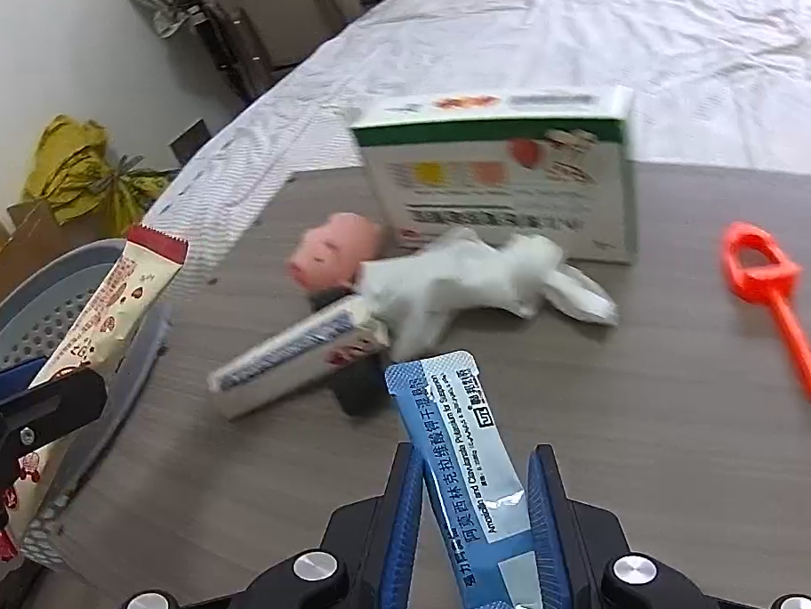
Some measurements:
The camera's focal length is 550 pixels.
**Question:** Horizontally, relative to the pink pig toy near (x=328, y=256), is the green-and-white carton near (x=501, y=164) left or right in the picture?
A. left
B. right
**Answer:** B. right

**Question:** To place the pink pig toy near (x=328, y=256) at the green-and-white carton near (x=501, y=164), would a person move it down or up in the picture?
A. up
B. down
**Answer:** A. up

